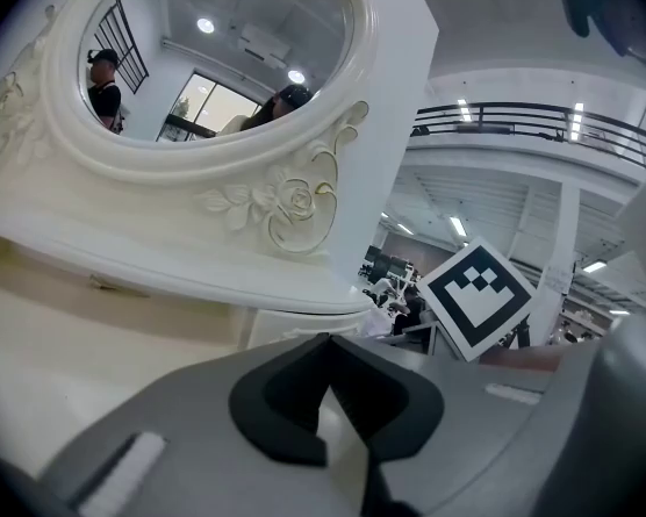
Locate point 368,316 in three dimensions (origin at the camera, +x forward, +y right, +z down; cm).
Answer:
(29.6, 8.1, 10.4)

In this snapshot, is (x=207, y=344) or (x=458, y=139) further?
(x=458, y=139)

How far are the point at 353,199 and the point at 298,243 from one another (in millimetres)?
172

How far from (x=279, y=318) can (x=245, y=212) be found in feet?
0.51

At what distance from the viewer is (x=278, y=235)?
271 mm

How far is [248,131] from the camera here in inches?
7.26

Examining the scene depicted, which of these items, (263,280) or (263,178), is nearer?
(263,280)

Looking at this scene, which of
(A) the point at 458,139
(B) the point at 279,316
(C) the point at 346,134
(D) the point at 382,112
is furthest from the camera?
(A) the point at 458,139

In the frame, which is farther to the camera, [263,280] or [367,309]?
[367,309]

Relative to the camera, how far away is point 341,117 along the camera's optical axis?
24.7 centimetres

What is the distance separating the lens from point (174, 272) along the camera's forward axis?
4.53 inches

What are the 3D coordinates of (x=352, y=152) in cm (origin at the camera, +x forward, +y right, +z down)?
(32.2, 6.0, -21.8)

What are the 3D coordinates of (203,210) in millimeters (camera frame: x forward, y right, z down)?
(203, -158, -62)

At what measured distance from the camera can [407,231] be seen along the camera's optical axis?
487.5 cm

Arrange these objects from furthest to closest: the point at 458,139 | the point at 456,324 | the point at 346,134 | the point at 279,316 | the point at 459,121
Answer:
the point at 459,121 → the point at 458,139 → the point at 346,134 → the point at 279,316 → the point at 456,324

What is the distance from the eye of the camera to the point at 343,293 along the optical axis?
243 millimetres

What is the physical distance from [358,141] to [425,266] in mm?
5296

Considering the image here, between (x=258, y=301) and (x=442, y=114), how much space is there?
400.3 cm

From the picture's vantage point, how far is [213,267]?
15.7 centimetres

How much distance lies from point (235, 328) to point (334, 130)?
1.114 feet

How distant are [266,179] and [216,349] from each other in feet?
0.76

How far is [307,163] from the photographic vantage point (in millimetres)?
253

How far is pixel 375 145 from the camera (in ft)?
1.16
